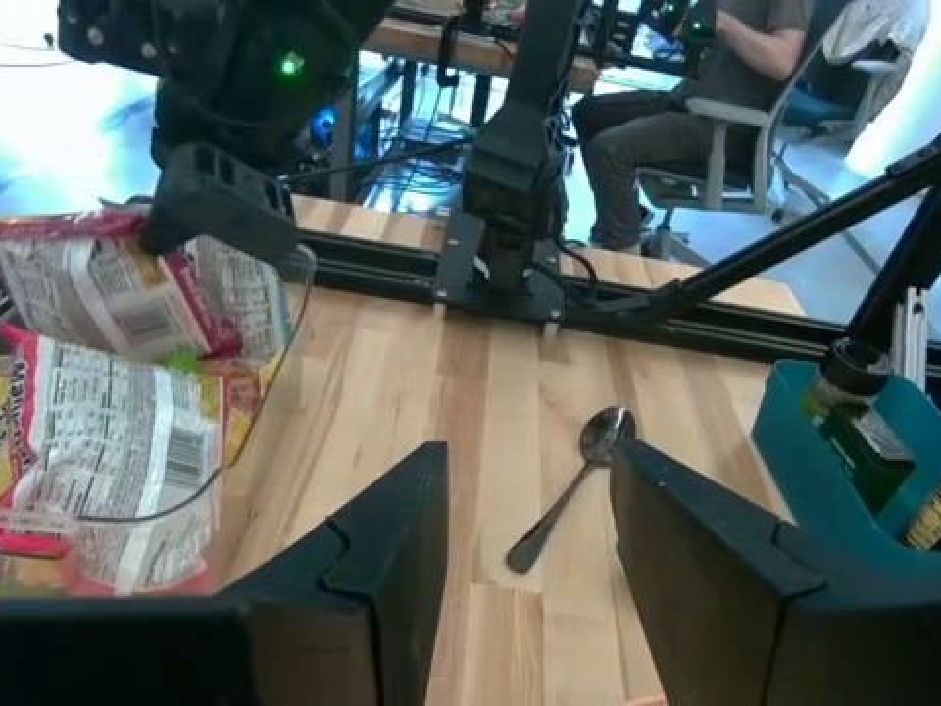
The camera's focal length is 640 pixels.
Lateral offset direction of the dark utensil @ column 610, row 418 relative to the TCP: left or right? Right
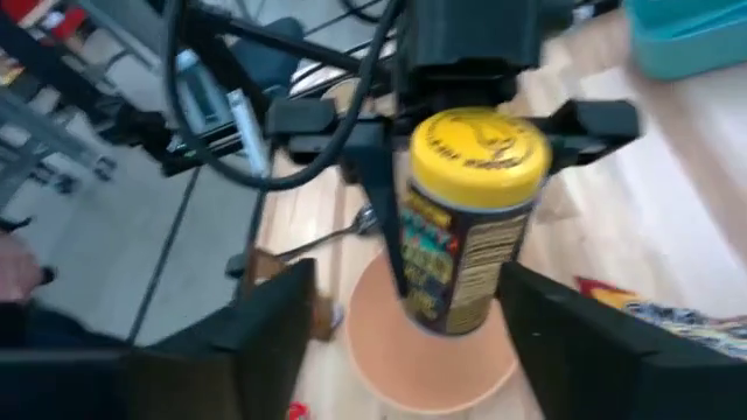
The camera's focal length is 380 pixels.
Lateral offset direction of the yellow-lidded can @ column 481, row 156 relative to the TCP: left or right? Right
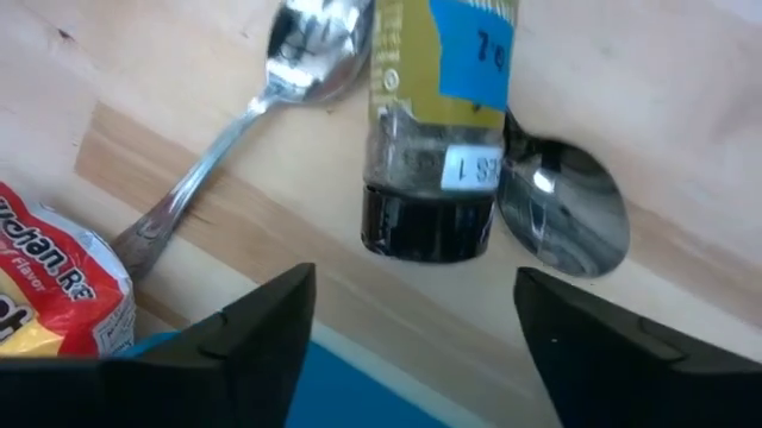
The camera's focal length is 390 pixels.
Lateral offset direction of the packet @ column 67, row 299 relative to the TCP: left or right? Left
